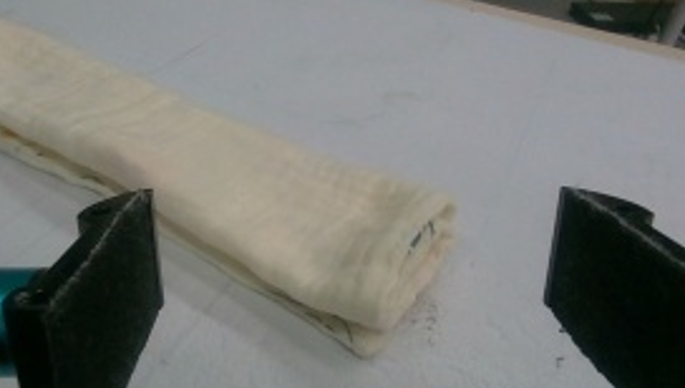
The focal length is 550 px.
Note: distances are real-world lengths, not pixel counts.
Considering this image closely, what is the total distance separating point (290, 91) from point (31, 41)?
5.99 inches

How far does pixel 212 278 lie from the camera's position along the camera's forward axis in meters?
0.206

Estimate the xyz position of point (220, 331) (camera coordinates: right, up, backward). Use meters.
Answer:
(-0.043, -0.048, -0.189)

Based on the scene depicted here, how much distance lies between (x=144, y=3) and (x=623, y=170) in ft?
1.096

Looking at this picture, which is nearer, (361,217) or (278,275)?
(278,275)

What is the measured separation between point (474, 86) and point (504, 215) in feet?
0.378

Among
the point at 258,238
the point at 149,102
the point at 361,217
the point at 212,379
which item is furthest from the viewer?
the point at 149,102

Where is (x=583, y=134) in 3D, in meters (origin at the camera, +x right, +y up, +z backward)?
(0.129, 0.032, -0.307)

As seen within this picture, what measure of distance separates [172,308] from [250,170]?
66 mm

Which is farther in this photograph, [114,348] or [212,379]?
[212,379]

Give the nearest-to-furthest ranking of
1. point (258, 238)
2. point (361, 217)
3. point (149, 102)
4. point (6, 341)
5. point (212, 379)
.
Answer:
point (6, 341), point (212, 379), point (258, 238), point (361, 217), point (149, 102)

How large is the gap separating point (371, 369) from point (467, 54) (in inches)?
9.90

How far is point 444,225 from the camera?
8.47 inches

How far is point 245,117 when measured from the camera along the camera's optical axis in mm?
292

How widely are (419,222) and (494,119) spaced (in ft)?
0.432

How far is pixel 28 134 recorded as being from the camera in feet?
0.773

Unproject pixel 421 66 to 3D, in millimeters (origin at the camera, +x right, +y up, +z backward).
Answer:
(49, 80, -352)

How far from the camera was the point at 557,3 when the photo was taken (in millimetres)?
2320

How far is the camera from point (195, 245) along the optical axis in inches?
8.40

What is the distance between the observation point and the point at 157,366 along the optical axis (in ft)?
0.575

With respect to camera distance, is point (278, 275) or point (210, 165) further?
point (210, 165)

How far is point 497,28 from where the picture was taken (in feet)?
1.331

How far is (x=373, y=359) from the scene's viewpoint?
7.36 inches
